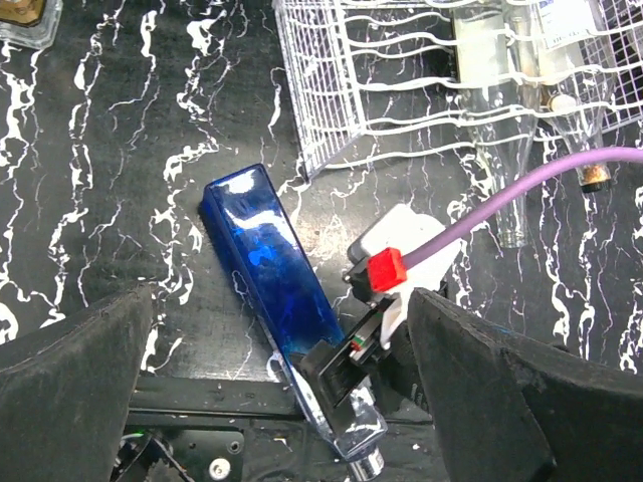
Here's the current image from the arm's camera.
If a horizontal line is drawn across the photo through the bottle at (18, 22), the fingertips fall below it.
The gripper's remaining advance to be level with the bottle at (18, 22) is 30.8 centimetres.
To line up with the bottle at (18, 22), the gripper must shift left.
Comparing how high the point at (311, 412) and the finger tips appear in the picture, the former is lower.
